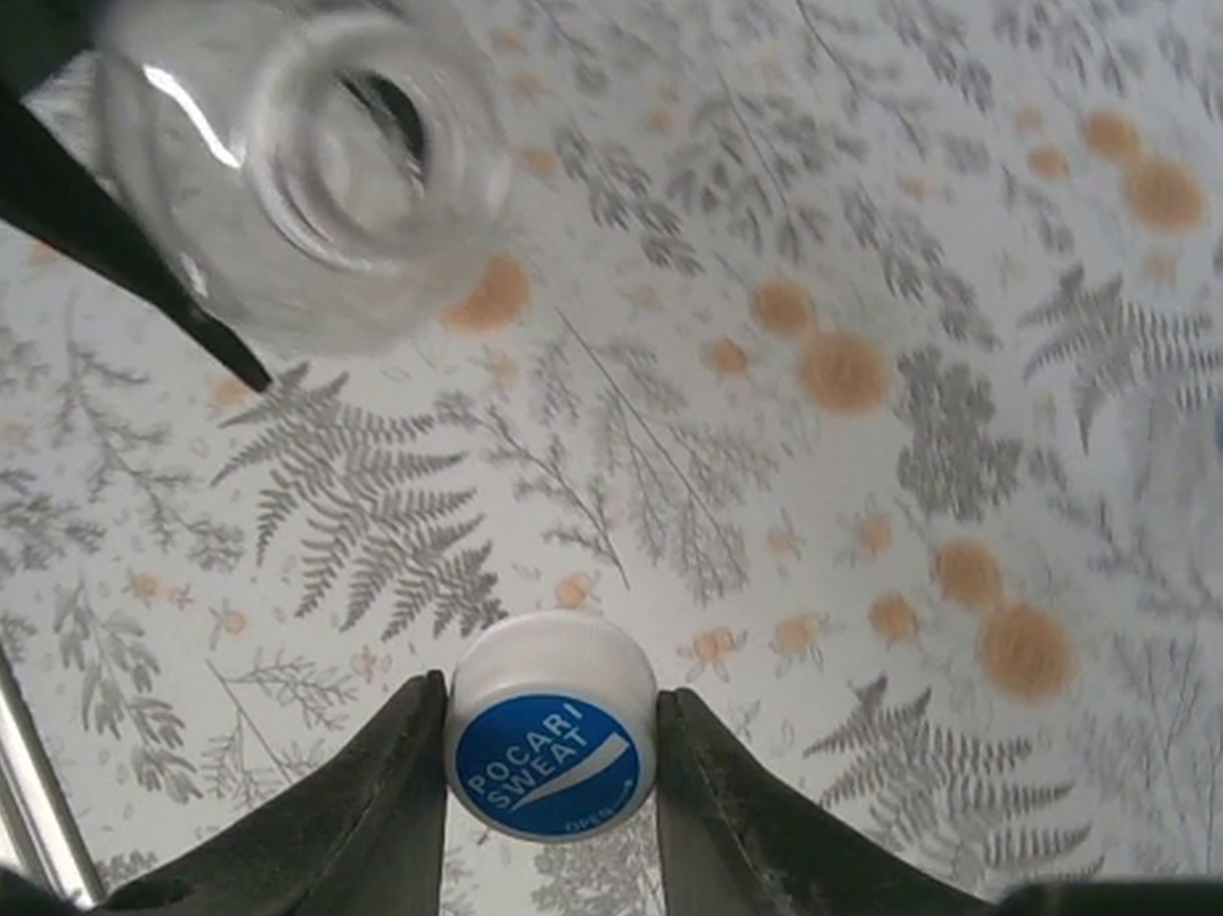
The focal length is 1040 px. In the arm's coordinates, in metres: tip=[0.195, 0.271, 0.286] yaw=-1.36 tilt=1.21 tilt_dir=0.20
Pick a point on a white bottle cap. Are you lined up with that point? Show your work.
White bottle cap: pixel (549, 729)
Where the gripper would land, going straight down: (554, 706)
Gap right in the image ≈ -0.001 m
Gap up in the image ≈ -0.006 m
Image right, in the arm's axes = (cos(yaw), sin(yaw)) = (cos(-1.36), sin(-1.36)) = (0.209, -0.978)
Image up, in the arm's axes = (-sin(yaw), cos(yaw)) = (0.978, 0.209)
Move = gap right * image right + gap up * image up = -0.001 * (0.209, -0.978) + (-0.006) * (0.978, 0.209) = (-0.006, 0.000) m
Target = tip + move = (0.195, 0.271) + (-0.006, 0.000) = (0.189, 0.271) m
Length of the move = sqrt((-0.006)^2 + 0.000^2) = 0.006 m
Lined up (within 0.02 m)? 0.006 < 0.02, so yes
